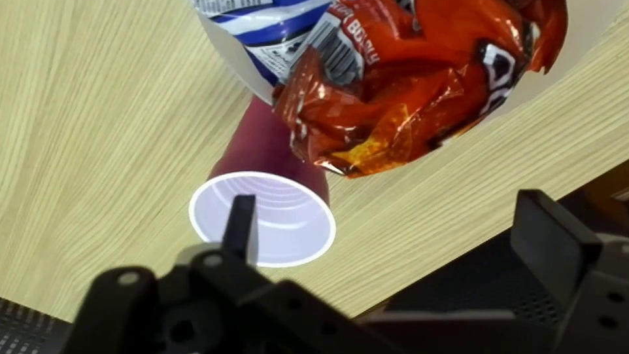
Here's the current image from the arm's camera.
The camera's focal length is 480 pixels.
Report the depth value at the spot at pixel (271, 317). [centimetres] approx. 8.8 centimetres
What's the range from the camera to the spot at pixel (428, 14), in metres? approx. 0.180 metres
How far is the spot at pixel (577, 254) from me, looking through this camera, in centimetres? approx. 12.5 centimetres
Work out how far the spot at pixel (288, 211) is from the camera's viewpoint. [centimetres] approx. 34.3 centimetres
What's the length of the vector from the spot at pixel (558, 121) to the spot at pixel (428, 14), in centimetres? approx. 23.5 centimetres
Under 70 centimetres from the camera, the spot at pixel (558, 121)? yep
